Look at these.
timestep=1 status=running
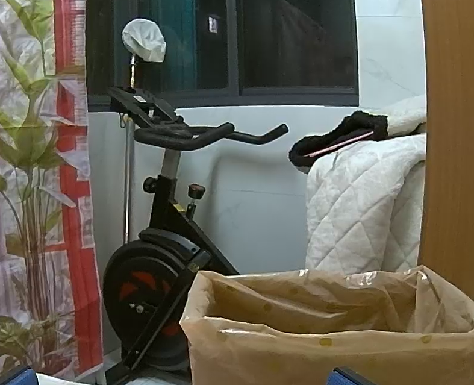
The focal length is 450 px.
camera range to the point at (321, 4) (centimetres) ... 156
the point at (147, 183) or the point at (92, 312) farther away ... point at (147, 183)
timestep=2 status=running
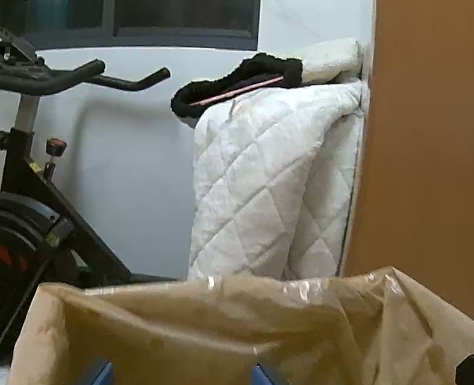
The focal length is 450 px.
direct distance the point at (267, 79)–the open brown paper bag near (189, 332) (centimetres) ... 67
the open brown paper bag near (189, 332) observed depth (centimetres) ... 34
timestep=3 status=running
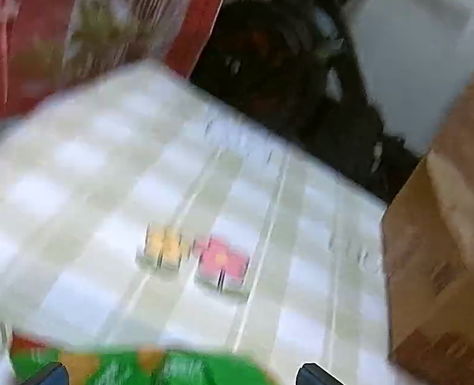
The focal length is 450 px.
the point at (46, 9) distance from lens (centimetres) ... 72
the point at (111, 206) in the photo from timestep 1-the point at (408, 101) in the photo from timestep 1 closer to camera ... point at (408, 101) in the photo from timestep 1
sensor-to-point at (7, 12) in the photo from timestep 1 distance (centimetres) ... 94
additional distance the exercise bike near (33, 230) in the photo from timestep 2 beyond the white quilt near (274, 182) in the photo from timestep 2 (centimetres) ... 32
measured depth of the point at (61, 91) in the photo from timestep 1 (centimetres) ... 112
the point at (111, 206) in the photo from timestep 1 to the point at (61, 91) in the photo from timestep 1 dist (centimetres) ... 72
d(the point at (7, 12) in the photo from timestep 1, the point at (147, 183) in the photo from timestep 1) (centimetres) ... 72
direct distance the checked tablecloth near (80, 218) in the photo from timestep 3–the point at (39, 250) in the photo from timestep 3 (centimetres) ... 4
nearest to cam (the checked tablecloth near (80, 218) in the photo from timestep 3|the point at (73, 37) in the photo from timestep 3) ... checked tablecloth near (80, 218) in the photo from timestep 3
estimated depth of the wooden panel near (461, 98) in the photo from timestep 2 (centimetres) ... 56
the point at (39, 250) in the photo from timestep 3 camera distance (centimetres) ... 25
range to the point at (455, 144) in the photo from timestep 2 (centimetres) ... 58
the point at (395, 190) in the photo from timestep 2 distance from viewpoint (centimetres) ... 61
